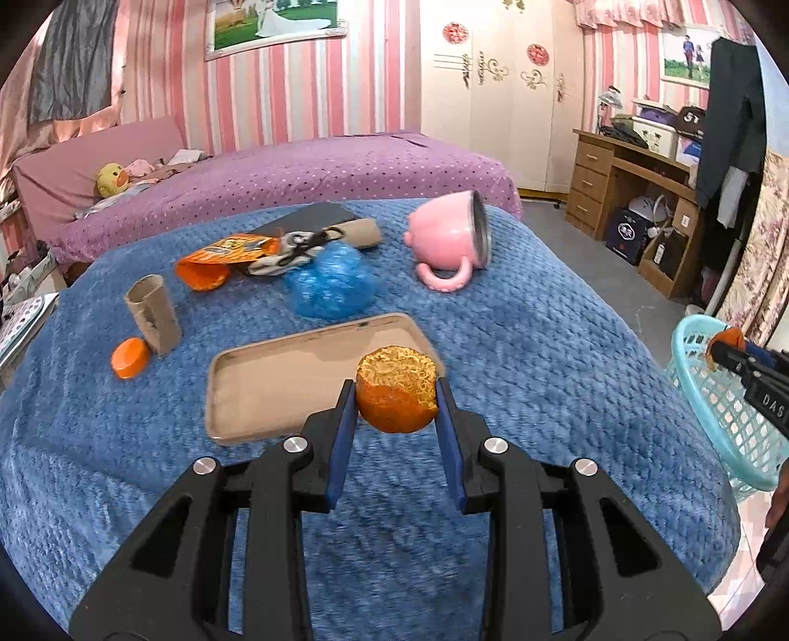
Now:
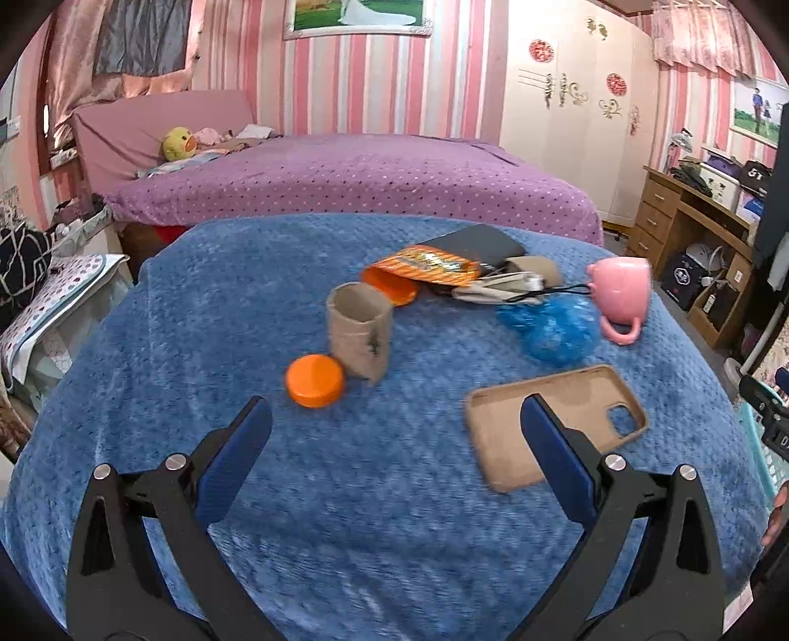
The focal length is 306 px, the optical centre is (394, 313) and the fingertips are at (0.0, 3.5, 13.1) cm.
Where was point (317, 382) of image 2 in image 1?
[127, 358]
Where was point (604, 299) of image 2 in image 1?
[420, 246]
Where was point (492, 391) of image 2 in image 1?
[244, 352]
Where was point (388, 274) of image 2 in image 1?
[197, 265]
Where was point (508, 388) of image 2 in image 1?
[260, 348]
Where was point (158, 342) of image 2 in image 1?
[55, 349]
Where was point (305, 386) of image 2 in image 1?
[120, 362]
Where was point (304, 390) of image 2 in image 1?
[119, 365]
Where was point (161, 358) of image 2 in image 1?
[56, 359]
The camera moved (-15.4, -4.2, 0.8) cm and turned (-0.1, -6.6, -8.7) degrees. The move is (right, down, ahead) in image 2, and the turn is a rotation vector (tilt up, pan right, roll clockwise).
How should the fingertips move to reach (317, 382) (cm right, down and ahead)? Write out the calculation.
In image 1: (127, 358)
Lens distortion: too large to triangulate
Depth by eye ≈ 19.6 cm
Right of the camera ≈ -5.2 cm
Down from the camera ≈ 4.6 cm
Offset = (right, down, depth) − fingertips = (-5.2, 4.6, 19.6) − (0.0, 3.5, 13.1) = (-5.2, 1.1, 6.5) cm
Between the fingers? no
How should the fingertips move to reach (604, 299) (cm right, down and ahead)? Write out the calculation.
In image 1: (420, 246)
Lens distortion: too large to triangulate
Depth by eye ≈ 26.7 cm
Right of the camera ≈ 22.1 cm
Down from the camera ≈ -1.5 cm
Offset = (right, down, depth) − fingertips = (22.1, -1.5, 26.7) − (0.0, 3.5, 13.1) = (22.1, -5.0, 13.6) cm
Between the fingers? no
